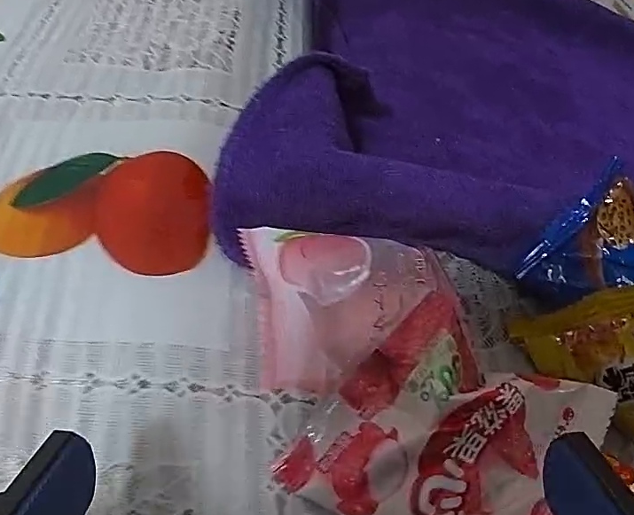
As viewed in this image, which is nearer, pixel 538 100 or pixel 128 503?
pixel 128 503

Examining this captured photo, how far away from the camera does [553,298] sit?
16.8 cm

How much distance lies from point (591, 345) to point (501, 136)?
122 mm

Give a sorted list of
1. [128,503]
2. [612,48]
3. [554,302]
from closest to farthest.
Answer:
[128,503], [554,302], [612,48]

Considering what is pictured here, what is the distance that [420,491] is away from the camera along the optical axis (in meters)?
0.13

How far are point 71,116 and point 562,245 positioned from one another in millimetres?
188

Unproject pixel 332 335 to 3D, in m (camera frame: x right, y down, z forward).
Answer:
(0.004, 0.020, 0.142)

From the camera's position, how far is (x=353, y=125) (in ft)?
0.70

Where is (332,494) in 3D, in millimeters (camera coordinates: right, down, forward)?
(4, 60, 130)

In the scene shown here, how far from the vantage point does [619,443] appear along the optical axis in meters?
0.15

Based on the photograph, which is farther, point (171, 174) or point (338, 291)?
point (171, 174)

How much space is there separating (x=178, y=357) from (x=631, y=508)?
121 millimetres

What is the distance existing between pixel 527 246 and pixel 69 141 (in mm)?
168

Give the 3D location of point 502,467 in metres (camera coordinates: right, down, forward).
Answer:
(0.048, 0.055, 0.129)

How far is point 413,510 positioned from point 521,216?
0.09 m

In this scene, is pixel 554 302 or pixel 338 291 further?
pixel 554 302

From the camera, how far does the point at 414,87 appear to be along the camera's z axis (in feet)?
0.81

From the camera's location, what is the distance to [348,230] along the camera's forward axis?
17.0 centimetres

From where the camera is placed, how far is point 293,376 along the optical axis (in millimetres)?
133

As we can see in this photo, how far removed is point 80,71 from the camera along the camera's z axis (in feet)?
0.71

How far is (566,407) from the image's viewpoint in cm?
13.5

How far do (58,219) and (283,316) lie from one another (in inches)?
3.49

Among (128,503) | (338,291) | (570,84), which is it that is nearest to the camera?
(128,503)
